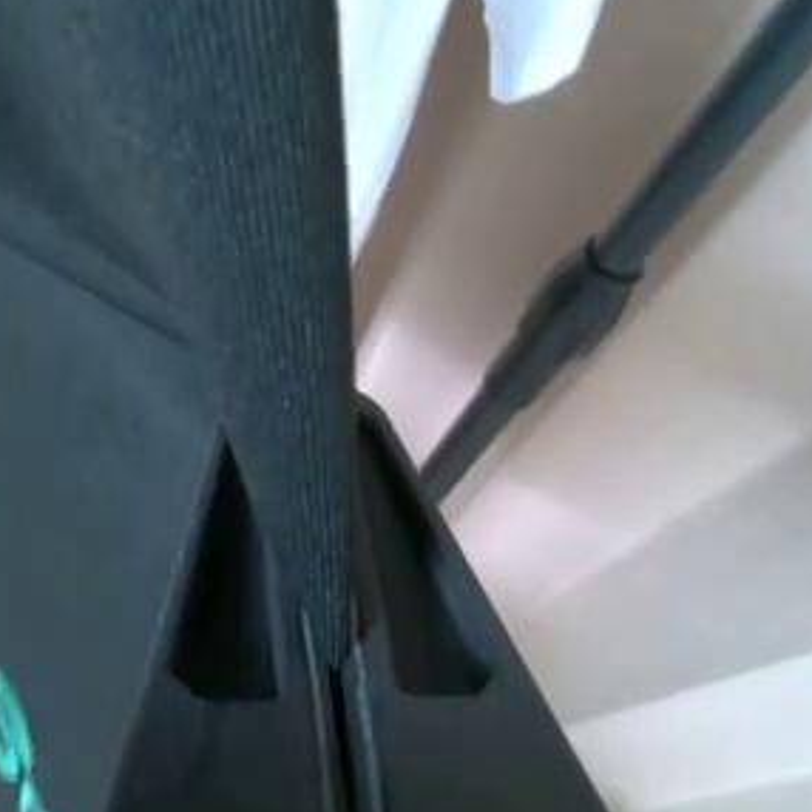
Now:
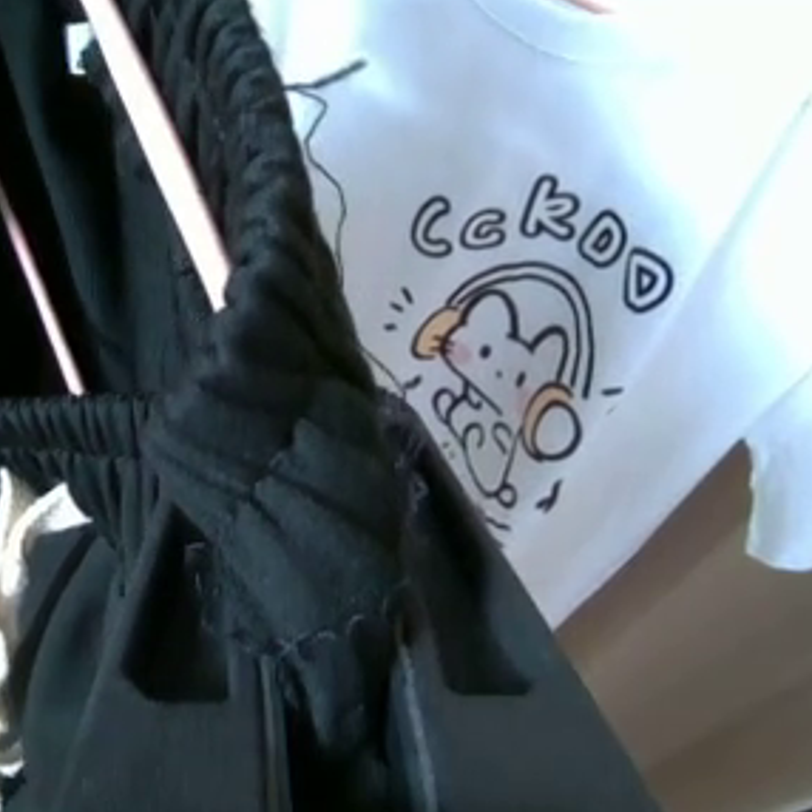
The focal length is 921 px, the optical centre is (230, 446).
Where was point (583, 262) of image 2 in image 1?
out of view
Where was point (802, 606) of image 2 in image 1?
[577, 174]
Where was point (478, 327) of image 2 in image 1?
out of view
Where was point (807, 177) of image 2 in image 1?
out of view
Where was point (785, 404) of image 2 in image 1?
out of view
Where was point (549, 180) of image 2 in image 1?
out of view
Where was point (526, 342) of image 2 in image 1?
out of view
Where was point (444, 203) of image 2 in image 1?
out of view
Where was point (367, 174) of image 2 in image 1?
out of view
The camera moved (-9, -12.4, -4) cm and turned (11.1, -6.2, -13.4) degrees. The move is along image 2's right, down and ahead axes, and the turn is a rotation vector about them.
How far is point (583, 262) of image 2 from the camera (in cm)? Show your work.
Match in image 1: out of view, so can't triangulate
Depth by eye ≈ 53.8 cm
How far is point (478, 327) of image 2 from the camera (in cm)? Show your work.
Match in image 1: out of view, so can't triangulate
Depth by eye ≈ 61.4 cm
